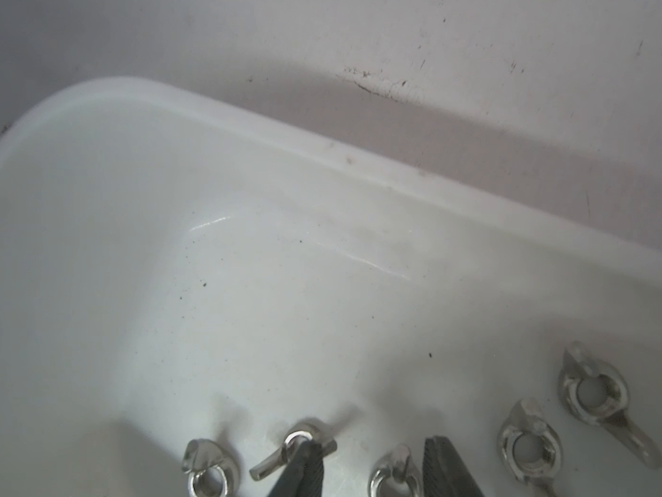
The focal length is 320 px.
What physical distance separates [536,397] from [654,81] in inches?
4.69

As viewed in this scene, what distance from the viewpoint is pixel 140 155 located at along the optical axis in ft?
0.35

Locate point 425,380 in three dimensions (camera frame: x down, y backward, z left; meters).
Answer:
(0.046, -0.115, -0.035)

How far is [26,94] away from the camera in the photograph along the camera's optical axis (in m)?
0.18

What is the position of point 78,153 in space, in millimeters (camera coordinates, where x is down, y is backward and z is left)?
(-26, -99, 76)

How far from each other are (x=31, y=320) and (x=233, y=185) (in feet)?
0.27

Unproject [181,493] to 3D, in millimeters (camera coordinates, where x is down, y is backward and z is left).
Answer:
(90, -123, 59)

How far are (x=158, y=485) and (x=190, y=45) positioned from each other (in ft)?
0.61

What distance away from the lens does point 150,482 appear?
0.13 meters

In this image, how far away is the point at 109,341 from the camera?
135mm

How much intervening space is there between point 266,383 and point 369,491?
53 mm

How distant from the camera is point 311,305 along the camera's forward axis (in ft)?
0.42

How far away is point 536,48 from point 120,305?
19.9cm

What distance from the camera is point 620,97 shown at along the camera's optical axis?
0.12 m

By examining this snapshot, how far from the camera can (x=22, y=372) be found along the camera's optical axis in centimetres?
11.2

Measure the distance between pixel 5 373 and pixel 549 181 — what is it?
0.668 feet

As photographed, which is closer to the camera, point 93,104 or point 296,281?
point 93,104

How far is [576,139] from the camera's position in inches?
4.81

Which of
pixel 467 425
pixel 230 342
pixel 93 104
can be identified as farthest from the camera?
pixel 230 342

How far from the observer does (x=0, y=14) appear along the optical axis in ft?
0.62

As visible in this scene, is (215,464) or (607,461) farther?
(215,464)

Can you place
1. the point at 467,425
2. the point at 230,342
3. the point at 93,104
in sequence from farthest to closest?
1. the point at 230,342
2. the point at 467,425
3. the point at 93,104

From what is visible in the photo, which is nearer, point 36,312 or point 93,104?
point 93,104
